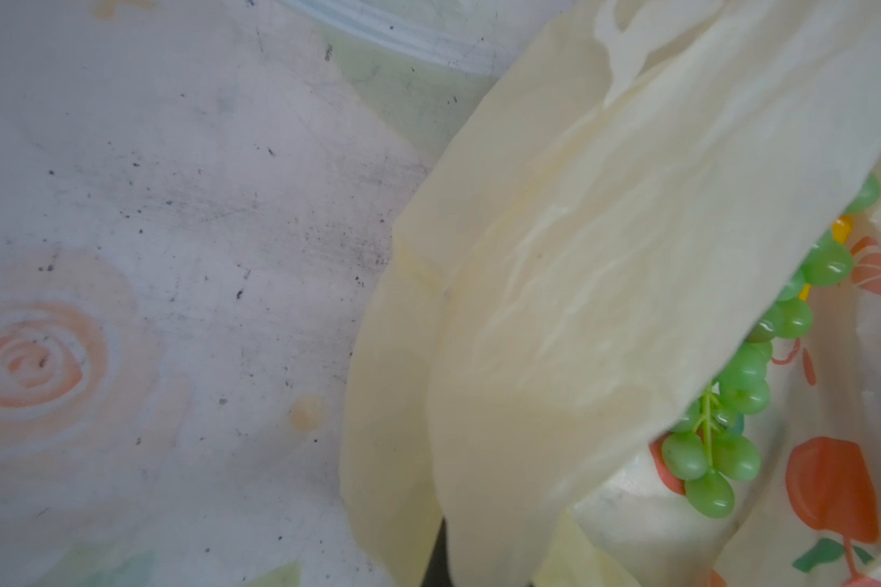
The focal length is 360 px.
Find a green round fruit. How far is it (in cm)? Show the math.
Location: (710, 492)
Opposite edges: (692, 505), (731, 487)
Size in pixels = √((731 - 692)² + (505 - 487)²) = 43 px
True size ≈ 1.8 cm
Depth = focal length · true size / size in pixels = 360 · 1.8 / 43 = 15.1 cm
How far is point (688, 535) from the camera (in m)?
0.164
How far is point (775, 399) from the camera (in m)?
0.191
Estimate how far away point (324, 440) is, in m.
0.134
